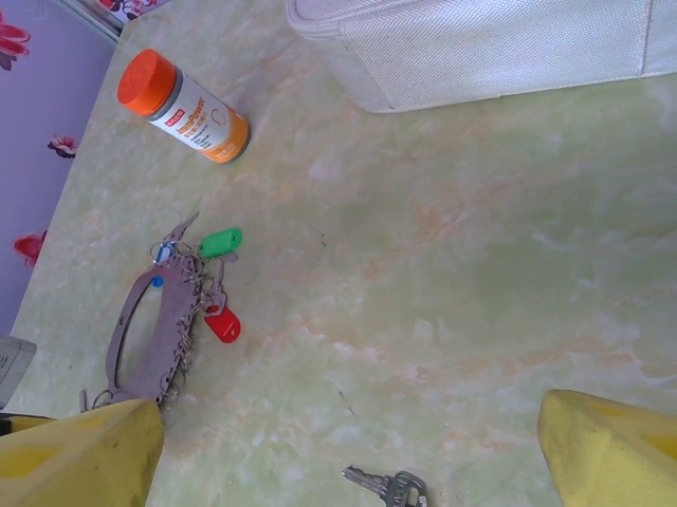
From the red tag located at column 224, row 324, the jaws are off to the right as seen in the photo.
With respect to the green tag located at column 220, row 244, the fingertips show up on the right side of the frame.
the on-screen vertical direction for getting the red tag located at column 224, row 324 to the green tag located at column 220, row 244 is up
